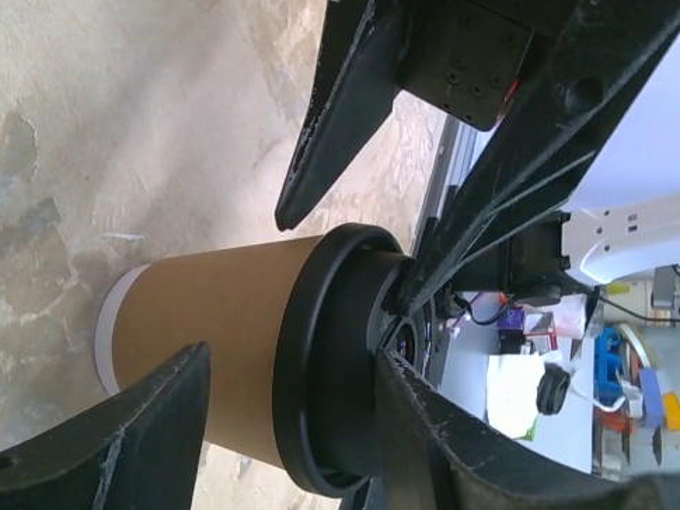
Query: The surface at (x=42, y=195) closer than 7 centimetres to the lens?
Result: No
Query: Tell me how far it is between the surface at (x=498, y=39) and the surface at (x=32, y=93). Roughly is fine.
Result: 15 centimetres
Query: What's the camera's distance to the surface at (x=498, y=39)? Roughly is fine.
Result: 17 centimetres
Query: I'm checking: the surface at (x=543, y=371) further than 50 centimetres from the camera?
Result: Yes
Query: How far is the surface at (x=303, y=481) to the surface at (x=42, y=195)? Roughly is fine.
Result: 12 centimetres
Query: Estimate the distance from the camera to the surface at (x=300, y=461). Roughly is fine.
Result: 15 centimetres
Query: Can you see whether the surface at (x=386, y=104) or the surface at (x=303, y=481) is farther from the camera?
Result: The surface at (x=386, y=104)
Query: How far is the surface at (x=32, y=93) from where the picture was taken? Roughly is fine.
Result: 17 centimetres
